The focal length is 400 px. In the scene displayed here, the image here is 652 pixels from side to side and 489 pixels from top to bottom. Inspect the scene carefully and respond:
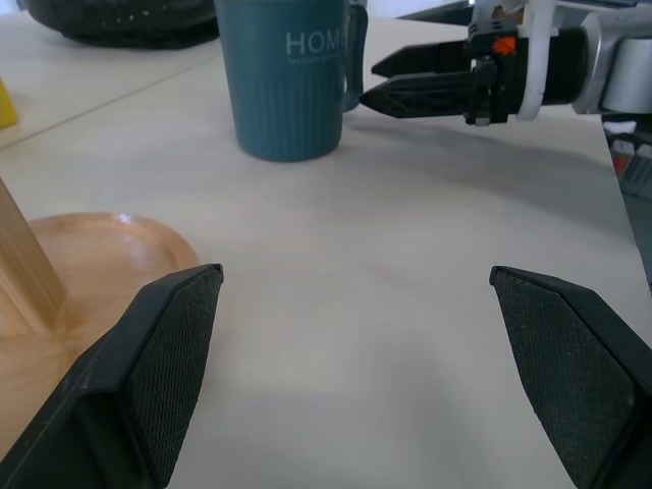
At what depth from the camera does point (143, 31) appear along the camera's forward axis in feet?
1.42

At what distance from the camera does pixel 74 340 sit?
15.6 cm

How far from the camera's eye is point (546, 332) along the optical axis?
0.08 meters

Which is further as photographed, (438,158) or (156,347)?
(438,158)

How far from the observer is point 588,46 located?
22.6 centimetres

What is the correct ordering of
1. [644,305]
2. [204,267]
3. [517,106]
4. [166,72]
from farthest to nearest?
[166,72] > [517,106] > [644,305] > [204,267]

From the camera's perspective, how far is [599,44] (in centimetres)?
21.9

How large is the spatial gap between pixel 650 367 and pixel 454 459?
0.261ft

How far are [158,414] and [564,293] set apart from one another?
3.03 inches

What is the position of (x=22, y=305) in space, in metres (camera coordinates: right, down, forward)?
(-0.112, 0.022, 0.147)

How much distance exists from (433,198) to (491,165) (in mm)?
61

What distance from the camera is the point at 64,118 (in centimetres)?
32.8

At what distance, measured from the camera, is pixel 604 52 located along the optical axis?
0.724 ft

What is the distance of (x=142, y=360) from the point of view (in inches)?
2.45

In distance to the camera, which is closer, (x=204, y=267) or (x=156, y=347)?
(x=156, y=347)

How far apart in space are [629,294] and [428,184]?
0.12 meters

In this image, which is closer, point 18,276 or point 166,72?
point 18,276

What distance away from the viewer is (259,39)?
21.5 centimetres

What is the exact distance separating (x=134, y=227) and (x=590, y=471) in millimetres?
197

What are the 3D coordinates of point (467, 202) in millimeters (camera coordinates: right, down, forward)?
(83, -26, 238)

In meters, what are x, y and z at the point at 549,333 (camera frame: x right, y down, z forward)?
(0.044, 0.017, 0.079)

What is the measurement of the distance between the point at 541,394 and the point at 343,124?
0.873 ft

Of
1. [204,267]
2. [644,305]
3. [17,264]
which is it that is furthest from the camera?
[644,305]
